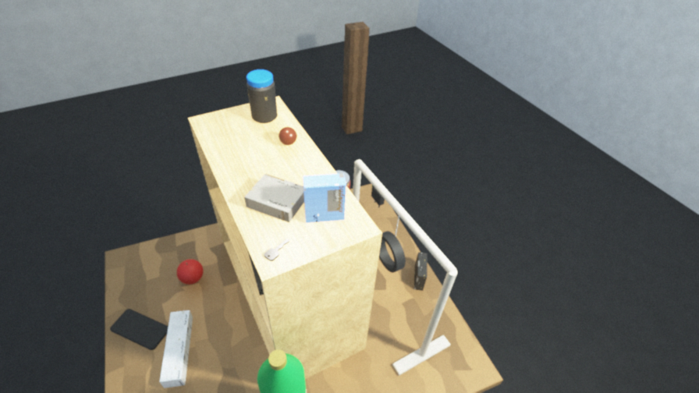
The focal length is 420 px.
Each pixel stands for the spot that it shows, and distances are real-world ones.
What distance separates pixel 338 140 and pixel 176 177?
103.3cm

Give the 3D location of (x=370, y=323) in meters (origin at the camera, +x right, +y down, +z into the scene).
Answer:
(0.055, 0.342, 1.114)

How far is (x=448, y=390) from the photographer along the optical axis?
3.282 ft

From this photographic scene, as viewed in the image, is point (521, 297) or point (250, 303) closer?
point (250, 303)

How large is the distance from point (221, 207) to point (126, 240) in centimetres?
134.0

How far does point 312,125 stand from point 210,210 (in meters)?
0.972

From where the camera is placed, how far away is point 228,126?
0.945m

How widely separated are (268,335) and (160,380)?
26.2 cm

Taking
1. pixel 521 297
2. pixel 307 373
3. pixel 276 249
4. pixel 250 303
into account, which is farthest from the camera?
pixel 521 297

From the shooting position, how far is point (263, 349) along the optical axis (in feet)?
3.456

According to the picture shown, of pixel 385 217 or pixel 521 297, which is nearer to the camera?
pixel 385 217

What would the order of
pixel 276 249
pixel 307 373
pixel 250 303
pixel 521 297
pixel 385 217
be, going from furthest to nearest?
pixel 521 297 > pixel 385 217 > pixel 250 303 > pixel 307 373 > pixel 276 249

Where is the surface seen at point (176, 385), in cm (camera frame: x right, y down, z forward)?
(-40.7, 44.6, 97.9)

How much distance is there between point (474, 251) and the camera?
2.163 metres

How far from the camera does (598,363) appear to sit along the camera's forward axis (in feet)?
5.784

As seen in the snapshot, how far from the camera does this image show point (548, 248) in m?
2.196

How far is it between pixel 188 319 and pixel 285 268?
0.530 metres

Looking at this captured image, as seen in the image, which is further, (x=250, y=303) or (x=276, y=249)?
(x=250, y=303)

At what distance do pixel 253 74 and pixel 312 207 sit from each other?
366 mm

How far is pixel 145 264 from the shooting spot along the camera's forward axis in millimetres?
1220

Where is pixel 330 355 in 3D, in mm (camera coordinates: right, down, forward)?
(-45, 379, 987)

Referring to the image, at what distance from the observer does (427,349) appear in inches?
41.63

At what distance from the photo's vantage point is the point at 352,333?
963mm
